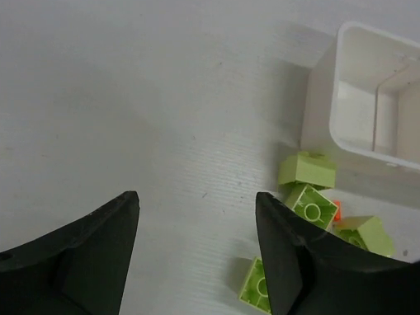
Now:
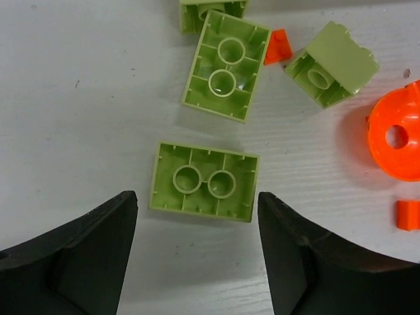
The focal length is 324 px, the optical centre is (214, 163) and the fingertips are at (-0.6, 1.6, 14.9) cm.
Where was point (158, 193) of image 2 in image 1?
[247, 291]
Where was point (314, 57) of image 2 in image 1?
[359, 232]
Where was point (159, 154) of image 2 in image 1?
[254, 265]
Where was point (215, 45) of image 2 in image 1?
[304, 206]
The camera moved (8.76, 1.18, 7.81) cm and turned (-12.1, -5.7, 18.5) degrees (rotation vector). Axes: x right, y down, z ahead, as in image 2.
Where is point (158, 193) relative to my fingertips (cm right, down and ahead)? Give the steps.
Match in image 1: (247, 291)
Lens distortion: small
With the camera's turn undone = (247, 291) rotated by (12.1, 5.7, -18.5) degrees = (304, 199)
Parallax in x = 304 − 158 = 146 px
Pixels from centre = 304 − 214 = 90 px
Depth = (focal length × move right − pixels from centre × move ahead) ÷ parallax = (324 × 8.76 − 90 × 7.81) ÷ 146 = (2838.24 − 702.9) ÷ 146 = 2135.34 ÷ 146 = 14.6 cm
Right of the camera = (x − centre x) × depth ÷ focal length = (158 − 214) × 14.6 ÷ 324 = -2.5 cm
Down from the camera = (y − centre y) × depth ÷ focal length = (193 − 163) × 14.6 ÷ 324 = 1.4 cm
From the fingertips = (right, down, depth) − fingertips = (-2.5, 1.4, 14.6) − (-0.6, 1.6, 14.9) = (-1.9, -0.2, -0.3) cm
Between the fingers? yes
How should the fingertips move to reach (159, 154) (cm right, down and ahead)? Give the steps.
Match in image 1: (254, 265)
Lens distortion: small
With the camera's turn undone = (254, 265) rotated by (12.1, 5.7, -18.5) degrees = (304, 173)
Parallax in x = 304 − 159 = 145 px
Pixels from centre = 304 − 214 = 90 px
Depth = (focal length × move right − pixels from centre × move ahead) ÷ parallax = (324 × 8.76 − 90 × 7.81) ÷ 145 = (2838.24 − 702.9) ÷ 145 = 2135.34 ÷ 145 = 14.7 cm
Right of the camera = (x − centre x) × depth ÷ focal length = (159 − 214) × 14.7 ÷ 324 = -2.5 cm
Down from the camera = (y − centre y) × depth ÷ focal length = (154 − 163) × 14.7 ÷ 324 = -0.4 cm
From the fingertips = (right, down, depth) − fingertips = (-2.5, -0.4, 14.7) − (-0.6, 1.6, 14.9) = (-1.9, -2.0, -0.2) cm
Between the fingers? no
